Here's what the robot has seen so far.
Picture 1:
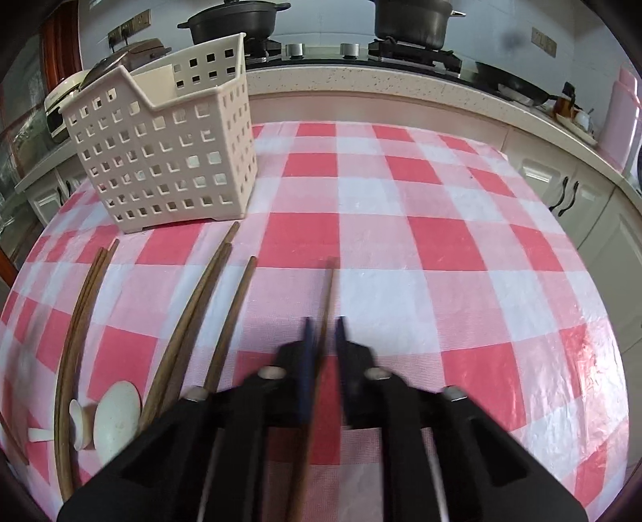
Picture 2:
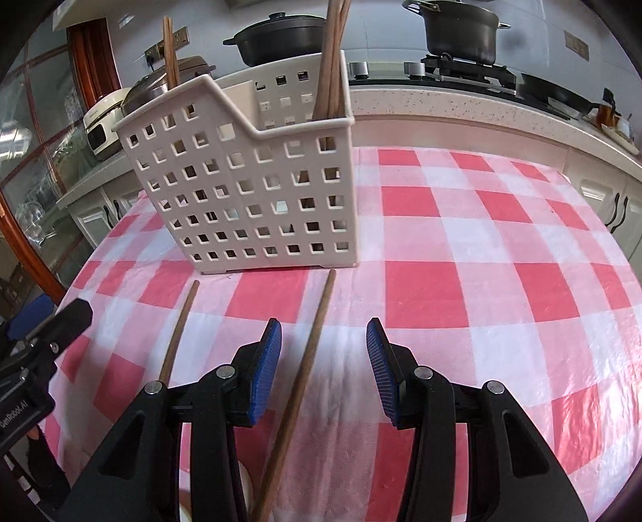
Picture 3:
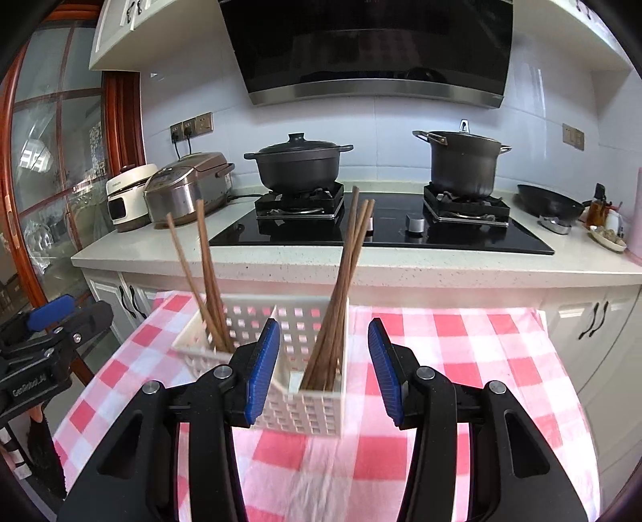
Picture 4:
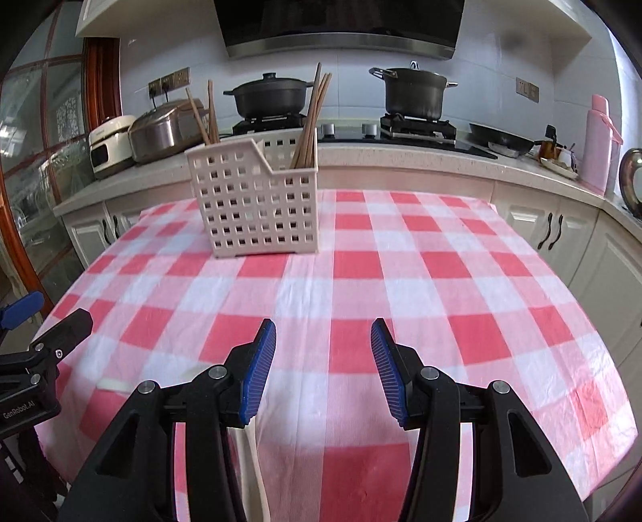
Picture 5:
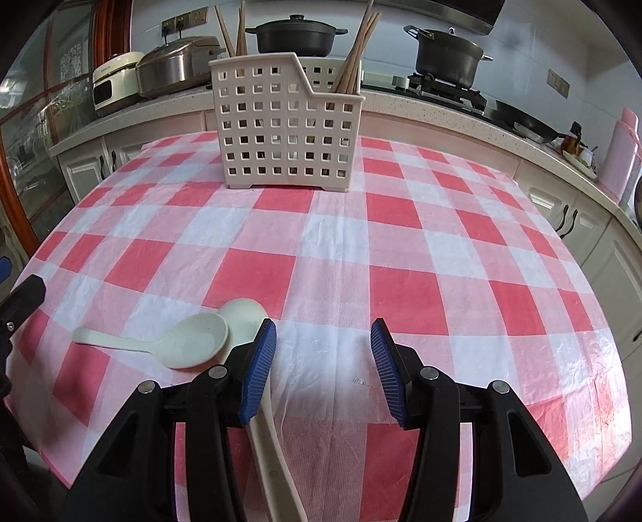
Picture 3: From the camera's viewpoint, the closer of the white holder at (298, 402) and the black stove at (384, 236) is the white holder.
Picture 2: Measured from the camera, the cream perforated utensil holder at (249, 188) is 14 centimeters away.
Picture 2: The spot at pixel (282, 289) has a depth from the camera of 18 centimeters.
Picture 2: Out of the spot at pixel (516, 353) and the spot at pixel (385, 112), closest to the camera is the spot at pixel (516, 353).
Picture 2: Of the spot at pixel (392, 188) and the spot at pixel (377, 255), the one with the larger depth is the spot at pixel (392, 188).
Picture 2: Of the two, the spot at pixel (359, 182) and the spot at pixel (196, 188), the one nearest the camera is the spot at pixel (196, 188).
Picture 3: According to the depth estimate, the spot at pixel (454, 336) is 36 centimeters from the camera.
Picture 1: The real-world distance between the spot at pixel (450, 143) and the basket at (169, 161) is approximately 37 centimeters.
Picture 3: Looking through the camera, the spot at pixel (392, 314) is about 42 centimeters away.
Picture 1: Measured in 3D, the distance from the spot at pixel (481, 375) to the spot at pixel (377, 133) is 33 centimeters.
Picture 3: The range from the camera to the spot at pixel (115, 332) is 80 centimeters.
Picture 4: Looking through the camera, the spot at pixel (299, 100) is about 63 centimeters away.
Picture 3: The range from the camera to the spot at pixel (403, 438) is 22 centimeters.
